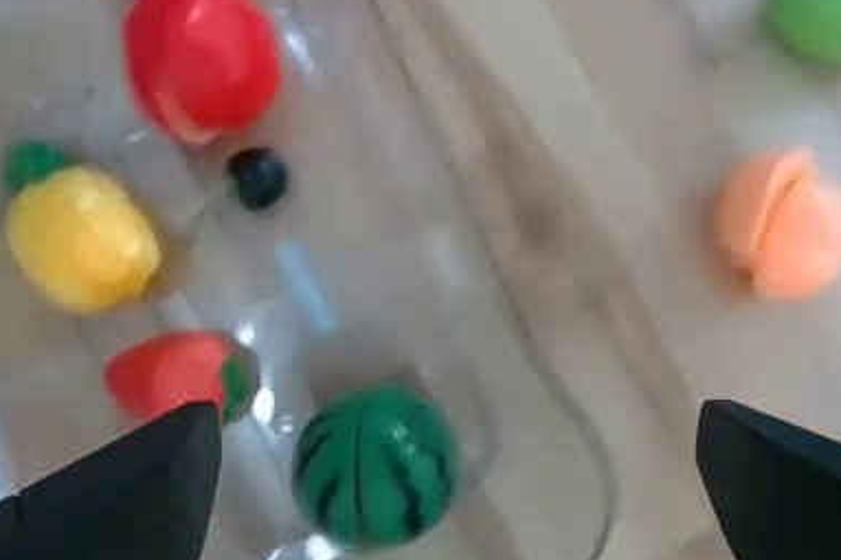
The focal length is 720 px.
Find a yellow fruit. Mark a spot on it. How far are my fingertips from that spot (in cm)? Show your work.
Where the fingertips would meet: at (480, 432), depth ≈ 10.9 cm
Yellow fruit: at (82, 236), depth ≈ 26.2 cm
Ahead = object depth - fingertip depth = 26.2 - 10.9 = 15.3 cm
Right of the fingertips ≈ -13.1 cm
Down from the fingertips ≈ -4.6 cm
Total distance = √(ahead² + right² + down²) = √(15.3² + (-13.1)² + (-4.6)²) = 20.7 cm
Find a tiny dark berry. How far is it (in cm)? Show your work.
Location: (258, 178)
Opposite edges: (244, 149), (273, 206)
Apparent size = √((273 - 244)² + (206 - 149)²) = 64 px
True size ≈ 2.5 cm
Depth = focal length × true size / apparent size = 720 × 2.5 / 64 = 28.1 cm
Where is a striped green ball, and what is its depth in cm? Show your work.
Location: (378, 464)
Opposite edges: (297, 494), (453, 442)
Apparent size = √((453 - 297)² + (494 - 442)²) = 164 px
True size ≈ 6.0 cm
Depth = focal length × true size / apparent size = 720 × 6.0 / 164 = 26.3 cm
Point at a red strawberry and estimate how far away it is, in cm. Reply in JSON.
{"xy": [172, 374], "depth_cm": 26.0}
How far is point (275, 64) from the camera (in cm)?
27.8
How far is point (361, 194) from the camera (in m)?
0.312
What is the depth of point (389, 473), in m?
0.246
